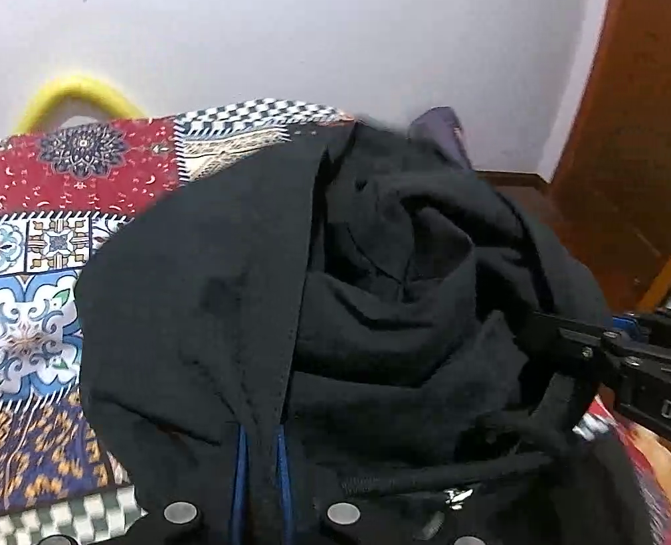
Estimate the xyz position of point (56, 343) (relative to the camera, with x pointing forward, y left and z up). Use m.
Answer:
(0.295, 0.244, -0.057)

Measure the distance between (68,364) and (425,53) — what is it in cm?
142.9

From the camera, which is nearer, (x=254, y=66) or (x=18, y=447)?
(x=18, y=447)

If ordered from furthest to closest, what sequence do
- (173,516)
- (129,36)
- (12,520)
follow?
(129,36) → (12,520) → (173,516)

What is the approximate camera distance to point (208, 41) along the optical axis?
0.99m

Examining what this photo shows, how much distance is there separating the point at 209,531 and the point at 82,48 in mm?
1208

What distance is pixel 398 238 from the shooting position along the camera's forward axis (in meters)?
0.17

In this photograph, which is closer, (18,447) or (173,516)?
(173,516)

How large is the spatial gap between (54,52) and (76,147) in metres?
0.75

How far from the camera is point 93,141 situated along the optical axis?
0.42 meters

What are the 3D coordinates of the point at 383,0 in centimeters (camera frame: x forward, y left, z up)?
(109.7, -19.4, 87.8)

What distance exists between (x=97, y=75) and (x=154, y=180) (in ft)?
2.57

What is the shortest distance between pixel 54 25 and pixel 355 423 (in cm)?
119.5

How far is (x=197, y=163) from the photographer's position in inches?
18.71

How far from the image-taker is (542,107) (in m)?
1.65

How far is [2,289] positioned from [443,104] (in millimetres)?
1546

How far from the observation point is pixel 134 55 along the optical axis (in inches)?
36.34

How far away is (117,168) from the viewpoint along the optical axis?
42.1 centimetres

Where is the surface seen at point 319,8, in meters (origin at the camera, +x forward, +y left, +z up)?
(1.051, 0.010, 0.805)

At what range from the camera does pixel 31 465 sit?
0.685 feet

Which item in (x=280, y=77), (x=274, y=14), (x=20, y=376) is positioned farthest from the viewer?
(x=280, y=77)

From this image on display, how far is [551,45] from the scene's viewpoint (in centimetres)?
142.1

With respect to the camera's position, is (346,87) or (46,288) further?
(346,87)
